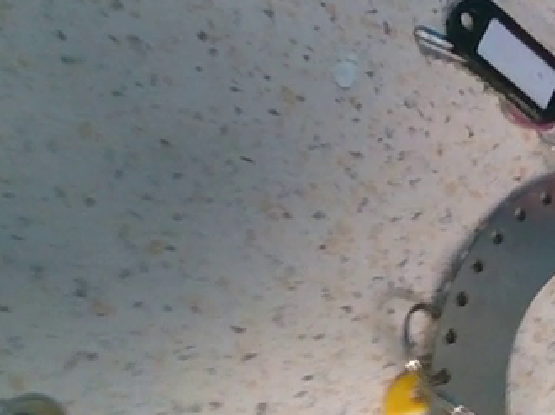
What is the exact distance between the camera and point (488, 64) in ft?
0.65

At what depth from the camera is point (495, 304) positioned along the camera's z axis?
0.19 metres

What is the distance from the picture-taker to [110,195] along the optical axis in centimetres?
16.2

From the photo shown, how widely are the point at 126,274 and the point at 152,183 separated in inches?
0.91

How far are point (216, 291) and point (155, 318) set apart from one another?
16mm

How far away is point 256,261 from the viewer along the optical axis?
17.1cm

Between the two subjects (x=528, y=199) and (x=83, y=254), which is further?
(x=528, y=199)

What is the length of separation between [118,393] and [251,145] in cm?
7.1

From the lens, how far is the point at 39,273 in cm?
15.5

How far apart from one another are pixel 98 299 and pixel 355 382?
0.07 metres

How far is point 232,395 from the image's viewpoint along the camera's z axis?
0.17 metres

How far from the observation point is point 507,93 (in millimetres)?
198

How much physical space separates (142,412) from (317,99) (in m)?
0.09

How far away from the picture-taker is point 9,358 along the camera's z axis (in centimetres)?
15.0

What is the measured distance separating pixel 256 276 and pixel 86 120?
0.06m

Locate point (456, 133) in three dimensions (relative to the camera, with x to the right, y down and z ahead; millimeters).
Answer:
(53, -22, 195)

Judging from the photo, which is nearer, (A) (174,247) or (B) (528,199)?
(A) (174,247)

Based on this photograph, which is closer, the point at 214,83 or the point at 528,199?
the point at 214,83

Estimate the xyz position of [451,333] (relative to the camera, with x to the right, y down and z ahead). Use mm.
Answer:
(50, 36, 183)

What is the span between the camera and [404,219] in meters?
0.19

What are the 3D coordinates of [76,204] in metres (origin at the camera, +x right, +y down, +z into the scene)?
(-0.047, -0.001, 0.159)
